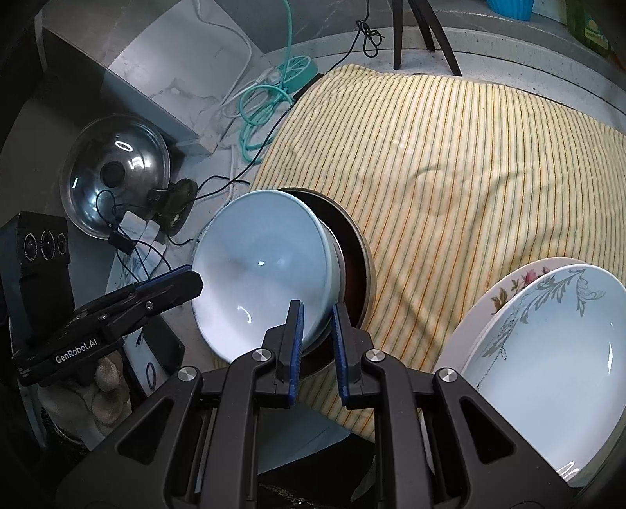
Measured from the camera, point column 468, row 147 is nineteen centimetres away.
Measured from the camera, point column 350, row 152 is twenty-five centimetres away.
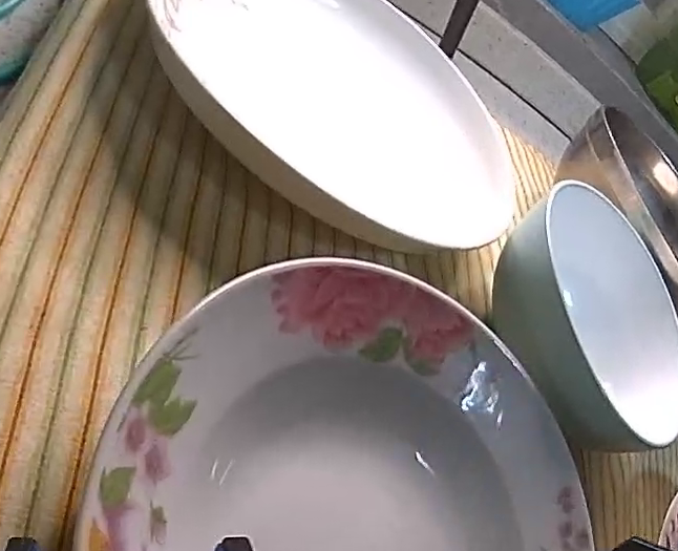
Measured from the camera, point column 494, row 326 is twenty-six centimetres away.
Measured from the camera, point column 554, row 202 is twenty-five centimetres away.
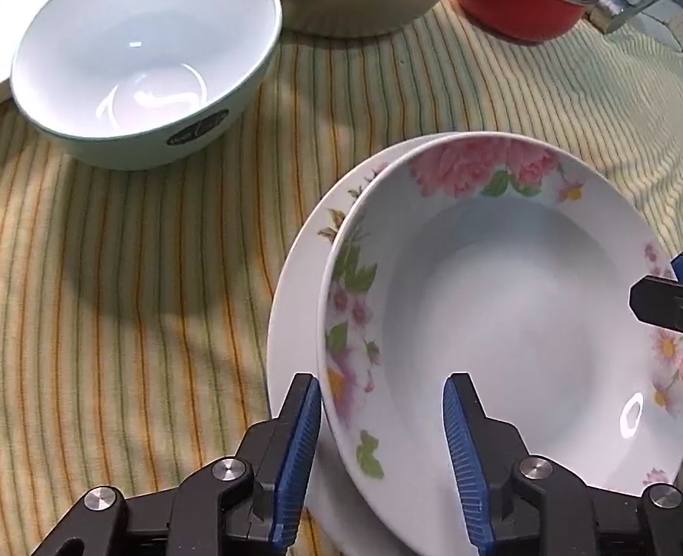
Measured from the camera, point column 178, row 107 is seventeen centimetres away.
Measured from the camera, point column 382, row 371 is fourteen centimetres away.
